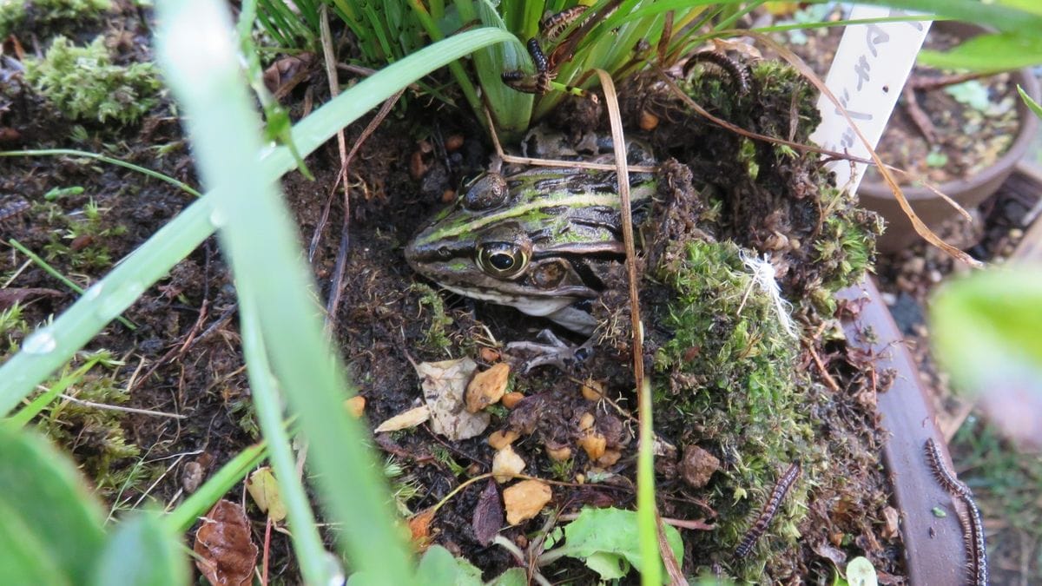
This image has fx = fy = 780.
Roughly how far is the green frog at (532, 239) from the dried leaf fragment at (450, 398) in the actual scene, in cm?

Just about 3.4 centimeters.

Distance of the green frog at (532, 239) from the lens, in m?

Depth: 0.143 meters.

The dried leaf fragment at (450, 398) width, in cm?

Close to 1.0 centimeters.

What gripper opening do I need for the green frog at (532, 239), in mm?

About 32 millimeters.

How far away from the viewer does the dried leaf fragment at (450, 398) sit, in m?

It's roughly 0.129 meters from the lens.

